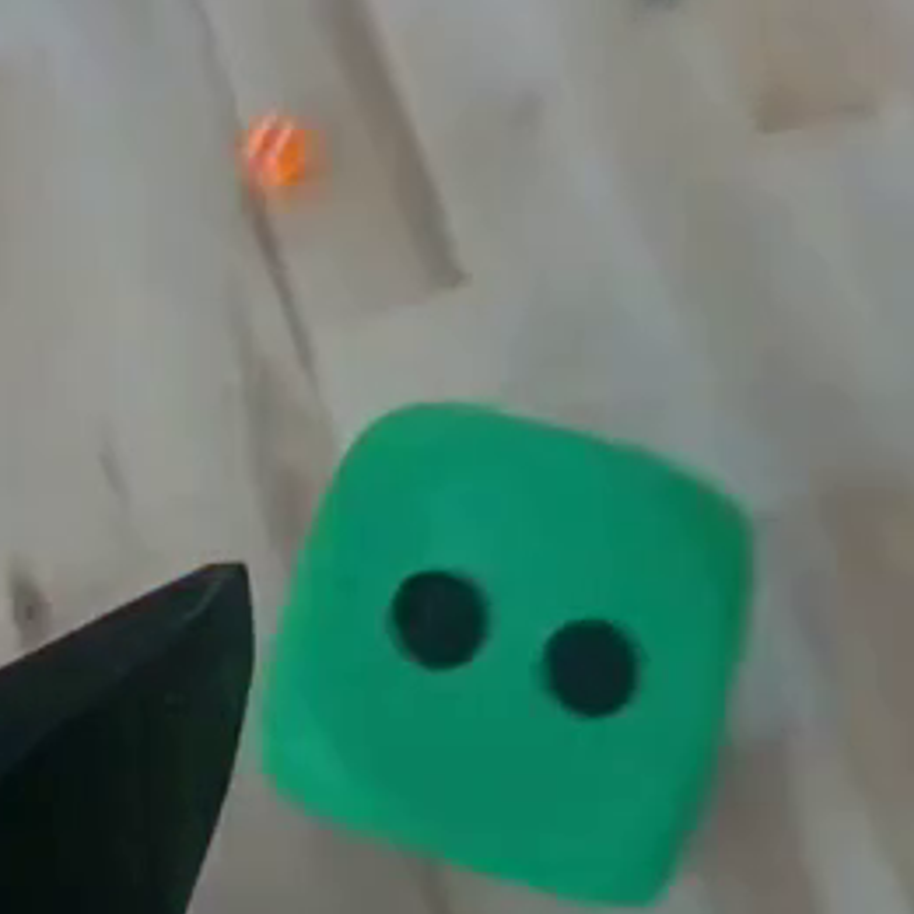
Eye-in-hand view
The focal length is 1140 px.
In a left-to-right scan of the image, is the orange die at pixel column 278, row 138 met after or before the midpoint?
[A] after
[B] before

B

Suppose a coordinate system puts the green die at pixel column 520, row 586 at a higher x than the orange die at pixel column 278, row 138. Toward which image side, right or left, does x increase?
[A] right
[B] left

A

